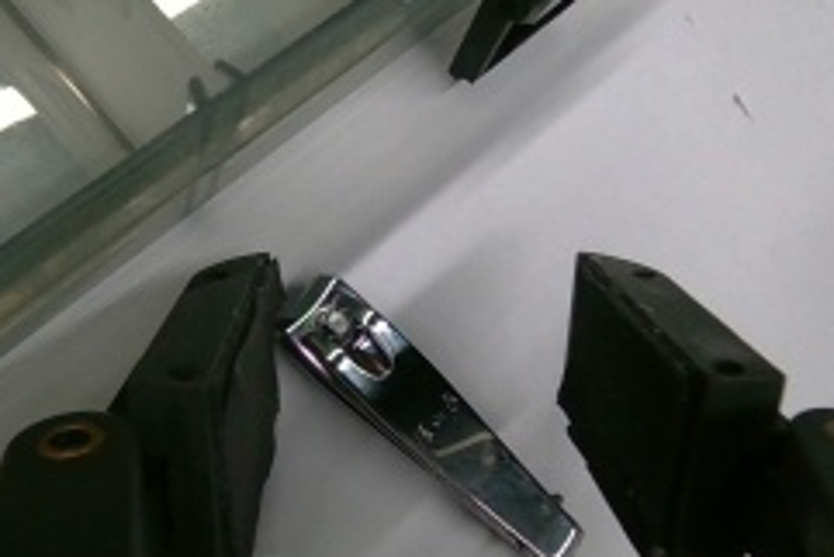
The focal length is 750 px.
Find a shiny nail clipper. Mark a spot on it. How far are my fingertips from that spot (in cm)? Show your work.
Where the fingertips would meet: pixel (444, 332), depth ≈ 11.2 cm
Shiny nail clipper: pixel (430, 420), depth ≈ 10.7 cm
Ahead = object depth − fingertip depth = 10.7 − 11.2 = -0.5 cm
Right of the fingertips ≈ -0.2 cm
Down from the fingertips ≈ 1.2 cm
Distance = √(ahead² + right² + down²) = √((-0.5)² + (-0.2)² + 1.2²) = 1.3 cm
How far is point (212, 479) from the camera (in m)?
0.07
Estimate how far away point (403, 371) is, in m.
0.11
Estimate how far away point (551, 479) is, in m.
0.12
